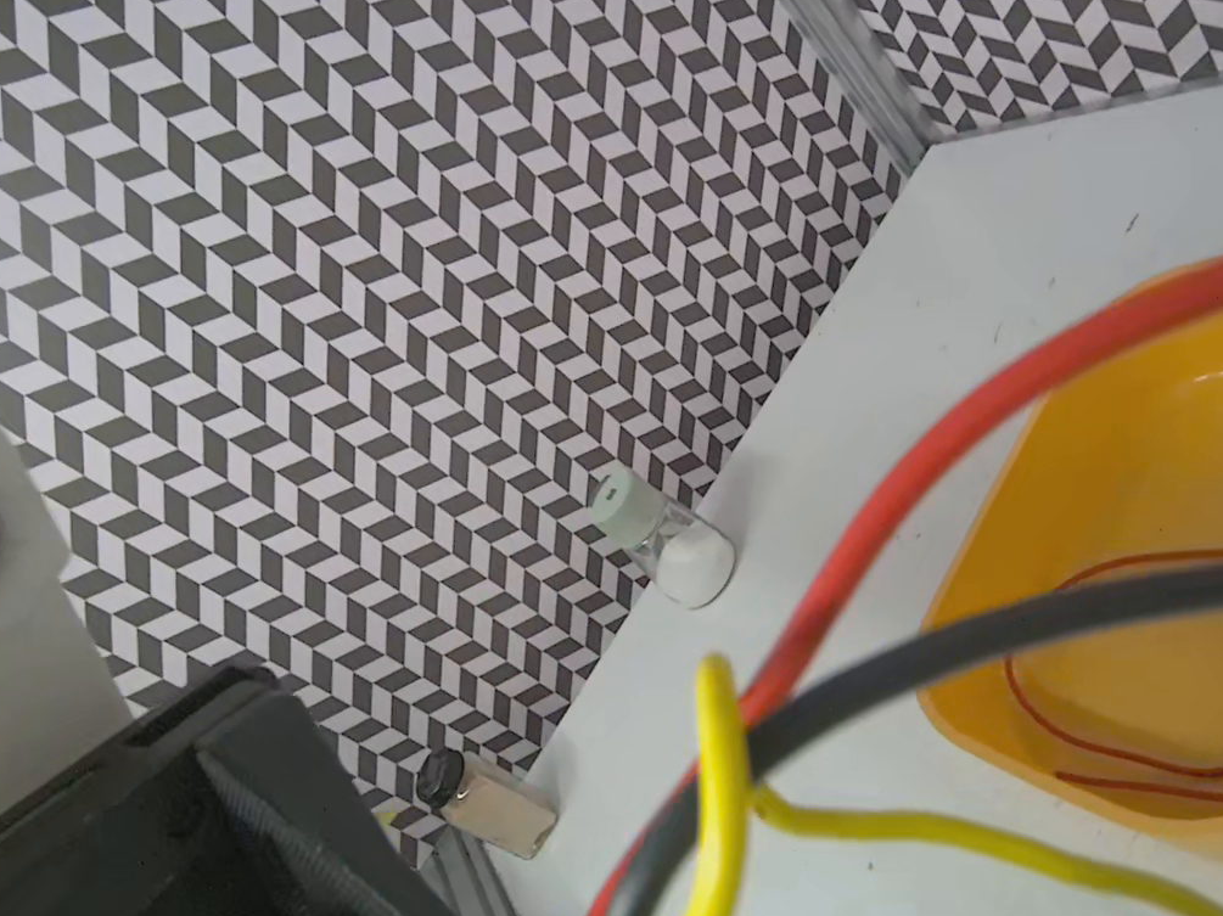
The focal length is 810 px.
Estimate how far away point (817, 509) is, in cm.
64.0
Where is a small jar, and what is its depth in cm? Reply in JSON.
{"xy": [476, 798], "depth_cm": 63.6}
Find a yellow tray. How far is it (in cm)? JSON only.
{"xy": [1173, 453], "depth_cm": 42.6}
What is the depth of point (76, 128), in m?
0.56
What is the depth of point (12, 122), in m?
0.54
